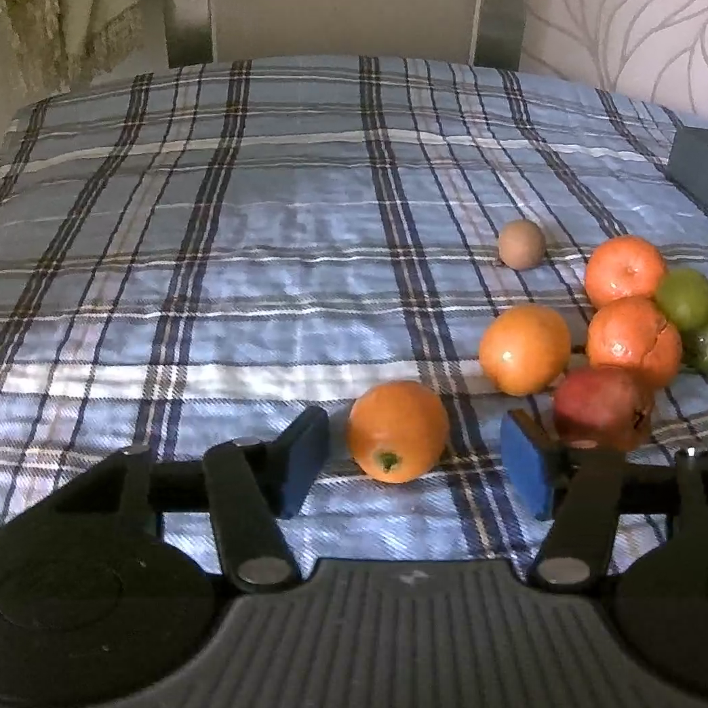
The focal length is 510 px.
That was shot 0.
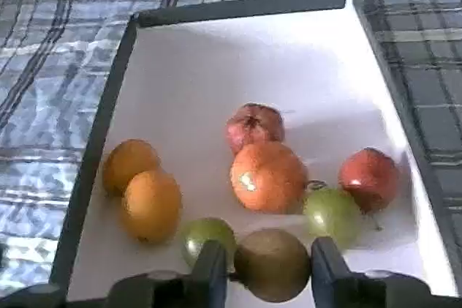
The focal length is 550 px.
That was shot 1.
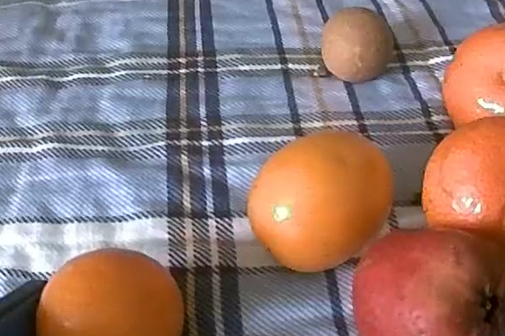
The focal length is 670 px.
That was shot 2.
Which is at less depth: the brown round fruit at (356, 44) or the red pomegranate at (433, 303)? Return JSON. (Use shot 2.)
{"answer": "red pomegranate"}
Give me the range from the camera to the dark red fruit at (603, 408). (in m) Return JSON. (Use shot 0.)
{"answer_m": 0.151}
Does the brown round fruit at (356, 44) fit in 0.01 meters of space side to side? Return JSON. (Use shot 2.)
{"answer": false}
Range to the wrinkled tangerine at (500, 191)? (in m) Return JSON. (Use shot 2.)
{"answer_m": 0.147}
